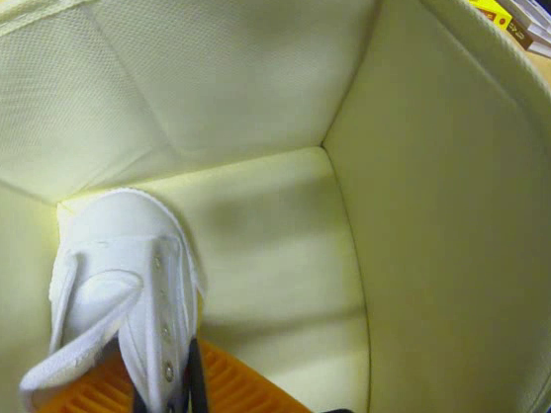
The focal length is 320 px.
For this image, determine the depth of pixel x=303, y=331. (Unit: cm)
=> 20.2
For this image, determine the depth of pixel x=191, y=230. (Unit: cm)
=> 20.4
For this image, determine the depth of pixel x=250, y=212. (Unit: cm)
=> 20.8
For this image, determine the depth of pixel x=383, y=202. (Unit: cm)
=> 16.2
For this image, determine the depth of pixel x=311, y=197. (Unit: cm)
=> 21.0
